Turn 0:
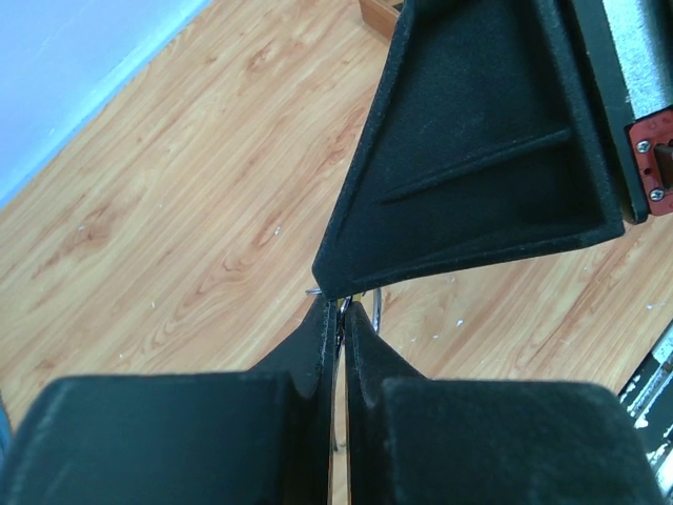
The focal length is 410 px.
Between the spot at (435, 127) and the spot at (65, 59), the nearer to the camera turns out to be the spot at (435, 127).
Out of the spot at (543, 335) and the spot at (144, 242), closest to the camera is the spot at (543, 335).
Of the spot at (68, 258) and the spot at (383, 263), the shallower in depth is the spot at (383, 263).
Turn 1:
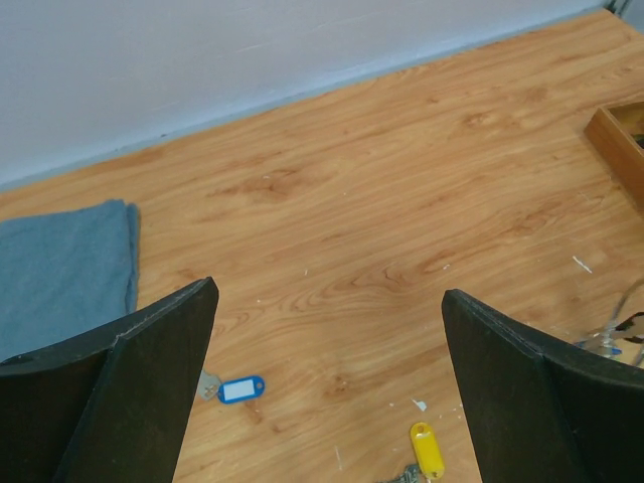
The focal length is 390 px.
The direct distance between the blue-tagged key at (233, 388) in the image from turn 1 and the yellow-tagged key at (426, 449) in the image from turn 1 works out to 19.7 cm.
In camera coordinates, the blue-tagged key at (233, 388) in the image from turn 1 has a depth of 40.3 cm.
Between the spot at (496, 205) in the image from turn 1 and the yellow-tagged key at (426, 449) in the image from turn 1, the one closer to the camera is the yellow-tagged key at (426, 449) in the image from turn 1.
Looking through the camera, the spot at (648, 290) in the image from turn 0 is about 36.6 cm away.
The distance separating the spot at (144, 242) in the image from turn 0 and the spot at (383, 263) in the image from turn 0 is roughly 45.6 cm.
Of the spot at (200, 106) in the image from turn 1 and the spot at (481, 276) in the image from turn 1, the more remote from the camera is the spot at (200, 106) in the image from turn 1.
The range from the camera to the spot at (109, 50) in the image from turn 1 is 49.9 cm.
